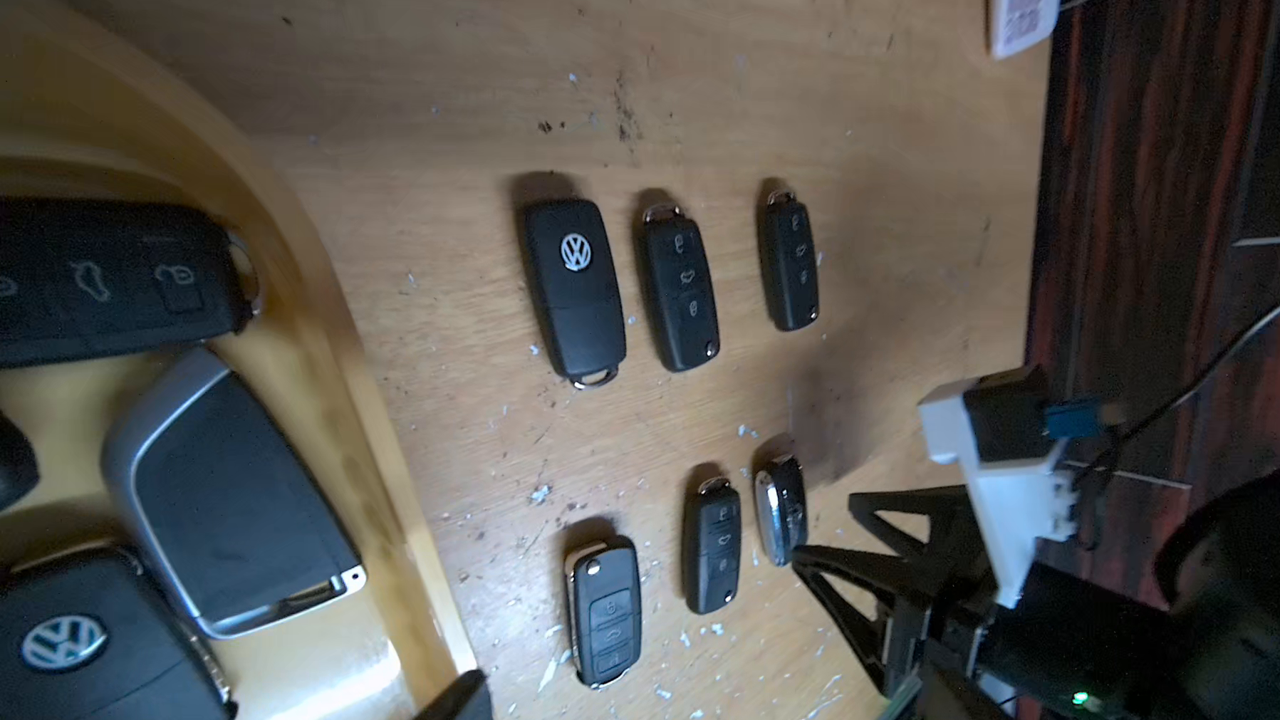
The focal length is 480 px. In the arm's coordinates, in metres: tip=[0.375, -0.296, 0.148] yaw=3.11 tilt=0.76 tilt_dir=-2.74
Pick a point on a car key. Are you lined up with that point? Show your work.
Car key: pixel (577, 296)
Going straight down, the gripper lands at: (485, 506)
Error right in the picture ~ 0.036 m
Error up in the picture ~ 0.078 m
Picture right, in the arm's axes = (cos(yaw), sin(yaw)) = (cos(3.11), sin(3.11)) = (-1.000, 0.032)
Picture up, in the arm's axes = (-sin(yaw), cos(yaw)) = (-0.032, -1.000)
Move = error right * picture right + error up * picture up = 0.036 * (-1.000, 0.032) + 0.078 * (-0.032, -1.000) = (-0.038, -0.077) m
New position = tip + move = (0.375, -0.296) + (-0.038, -0.077) = (0.337, -0.373) m
Length of the move = sqrt((-0.038)**2 + (-0.077)**2) = 0.086 m
Lined up (within 0.02 m)? 0.086 >= 0.02, so no
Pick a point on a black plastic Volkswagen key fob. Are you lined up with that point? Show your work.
Black plastic Volkswagen key fob: pixel (672, 240)
Going straight down, the gripper lands at: (485, 506)
Error right in the picture ~ 0.082 m
Error up in the picture ~ 0.103 m
Picture right, in the arm's axes = (cos(yaw), sin(yaw)) = (cos(3.11), sin(3.11)) = (-1.000, 0.032)
Picture up, in the arm's axes = (-sin(yaw), cos(yaw)) = (-0.032, -1.000)
Move = error right * picture right + error up * picture up = 0.082 * (-1.000, 0.032) + 0.103 * (-0.032, -1.000) = (-0.085, -0.100) m
New position = tip + move = (0.375, -0.296) + (-0.085, -0.100) = (0.290, -0.396) m
Length of the move = sqrt((-0.085)**2 + (-0.100)**2) = 0.131 m
Lined up (within 0.02 m)? 0.131 >= 0.02, so no
